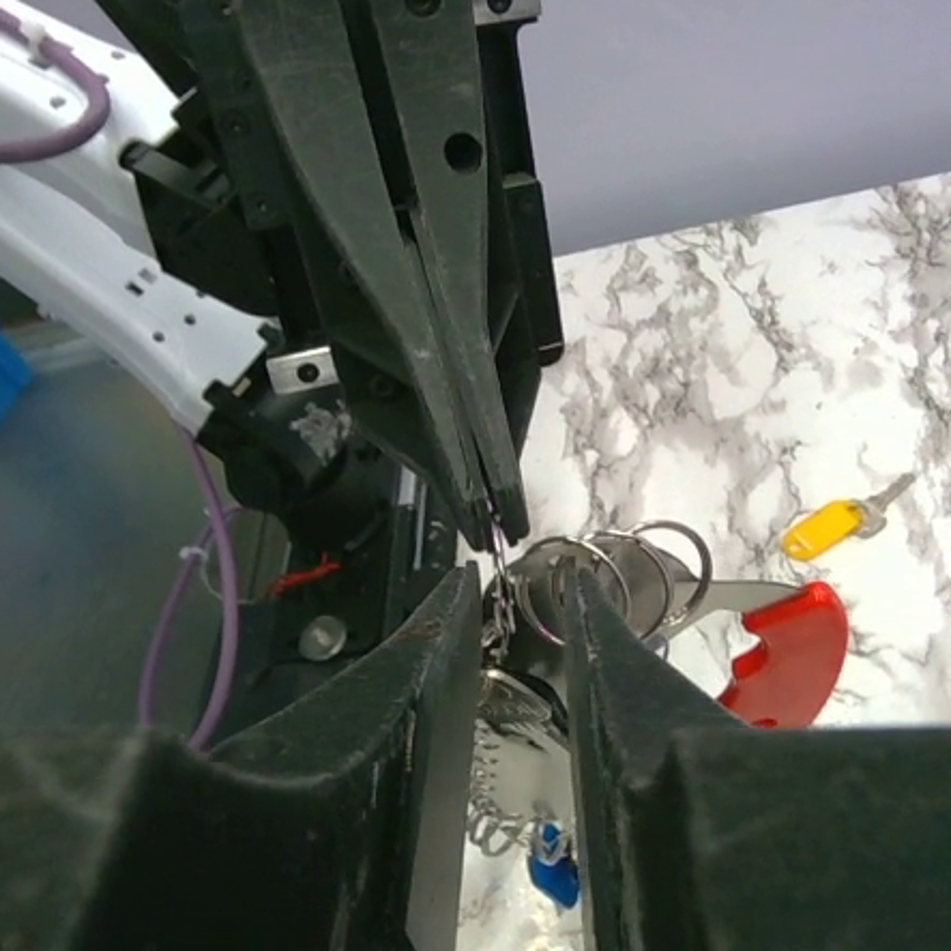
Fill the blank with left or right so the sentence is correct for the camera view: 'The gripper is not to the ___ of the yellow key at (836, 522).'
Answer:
right
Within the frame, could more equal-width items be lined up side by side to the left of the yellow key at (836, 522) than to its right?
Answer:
yes
